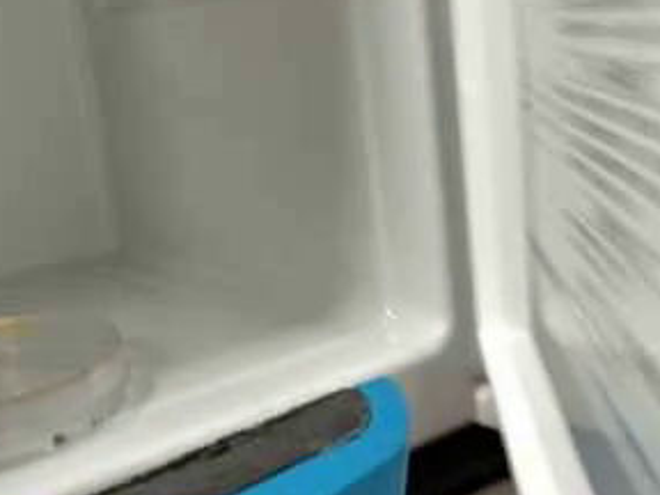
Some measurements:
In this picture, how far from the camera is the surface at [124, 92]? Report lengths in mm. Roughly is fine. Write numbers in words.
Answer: Four hundred ninety millimetres.
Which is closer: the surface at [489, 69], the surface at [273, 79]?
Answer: The surface at [489, 69].
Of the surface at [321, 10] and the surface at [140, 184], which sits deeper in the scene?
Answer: The surface at [140, 184].
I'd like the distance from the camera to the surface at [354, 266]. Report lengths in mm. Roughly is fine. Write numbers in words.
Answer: Three hundred eighty-one millimetres.
